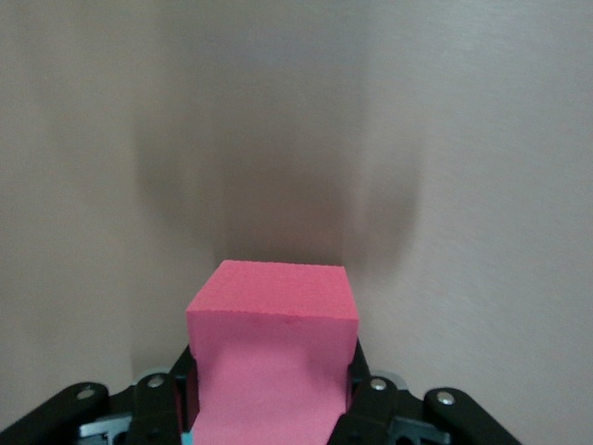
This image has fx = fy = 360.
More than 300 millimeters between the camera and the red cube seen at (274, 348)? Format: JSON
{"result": false}

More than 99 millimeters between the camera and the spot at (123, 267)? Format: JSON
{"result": true}

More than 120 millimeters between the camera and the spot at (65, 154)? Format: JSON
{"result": true}

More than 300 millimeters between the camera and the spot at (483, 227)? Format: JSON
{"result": false}

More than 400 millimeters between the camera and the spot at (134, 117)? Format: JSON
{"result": false}

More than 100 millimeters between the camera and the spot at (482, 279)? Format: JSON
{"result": true}

